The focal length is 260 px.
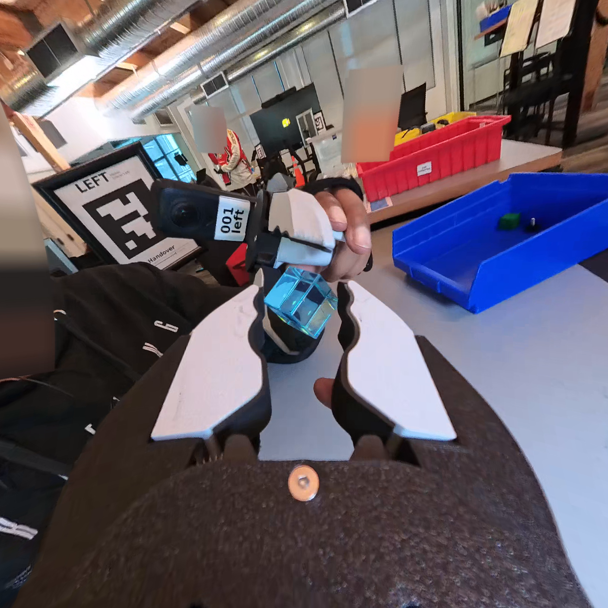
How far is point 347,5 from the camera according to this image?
4.828 m

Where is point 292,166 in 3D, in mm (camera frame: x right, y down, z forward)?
(-214, -2619, 4855)

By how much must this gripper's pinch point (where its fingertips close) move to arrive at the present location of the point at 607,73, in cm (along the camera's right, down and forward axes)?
(488.8, -370.5, 396.8)

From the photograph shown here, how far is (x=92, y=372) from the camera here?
29.8 centimetres

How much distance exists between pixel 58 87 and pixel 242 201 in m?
5.029

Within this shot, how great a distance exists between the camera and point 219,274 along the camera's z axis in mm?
1044

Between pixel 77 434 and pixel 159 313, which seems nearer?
pixel 77 434

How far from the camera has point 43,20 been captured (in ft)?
10.117

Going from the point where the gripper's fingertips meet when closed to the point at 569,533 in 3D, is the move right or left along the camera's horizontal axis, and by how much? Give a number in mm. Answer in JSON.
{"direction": "right", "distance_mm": 210}

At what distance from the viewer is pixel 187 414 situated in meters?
0.066

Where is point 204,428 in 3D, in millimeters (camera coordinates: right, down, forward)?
(-25, 31, 63)

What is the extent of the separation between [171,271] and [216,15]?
6736mm

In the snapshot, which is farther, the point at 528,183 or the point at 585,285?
the point at 528,183

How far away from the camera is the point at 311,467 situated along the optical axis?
0.052m

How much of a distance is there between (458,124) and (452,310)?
85.5 cm

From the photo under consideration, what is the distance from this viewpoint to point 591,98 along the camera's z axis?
298.6cm

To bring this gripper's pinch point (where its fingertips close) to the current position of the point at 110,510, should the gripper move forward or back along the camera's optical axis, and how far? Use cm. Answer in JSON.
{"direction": "back", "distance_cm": 9.5}

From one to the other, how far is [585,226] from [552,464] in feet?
1.082

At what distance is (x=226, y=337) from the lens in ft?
0.299

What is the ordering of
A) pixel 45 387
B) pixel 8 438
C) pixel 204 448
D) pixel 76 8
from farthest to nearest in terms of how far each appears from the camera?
pixel 76 8 > pixel 45 387 > pixel 8 438 > pixel 204 448

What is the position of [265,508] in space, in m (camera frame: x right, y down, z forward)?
(-0.007, 0.037, 0.046)

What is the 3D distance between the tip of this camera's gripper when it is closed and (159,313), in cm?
33.6

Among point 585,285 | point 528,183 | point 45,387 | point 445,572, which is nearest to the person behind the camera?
point 445,572

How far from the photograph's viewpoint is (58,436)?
0.258m

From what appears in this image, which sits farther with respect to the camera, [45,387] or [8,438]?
[45,387]

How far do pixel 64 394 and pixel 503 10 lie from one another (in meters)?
4.328

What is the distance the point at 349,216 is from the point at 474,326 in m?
0.335
